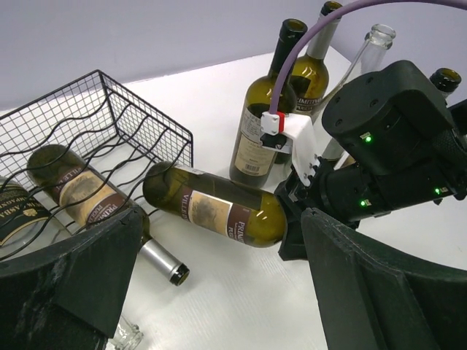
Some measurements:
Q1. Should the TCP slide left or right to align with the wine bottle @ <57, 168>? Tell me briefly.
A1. Relative to the gripper, the wine bottle @ <57, 168> is on the left.

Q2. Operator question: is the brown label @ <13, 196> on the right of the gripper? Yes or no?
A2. No

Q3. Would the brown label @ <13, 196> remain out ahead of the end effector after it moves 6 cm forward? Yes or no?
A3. Yes

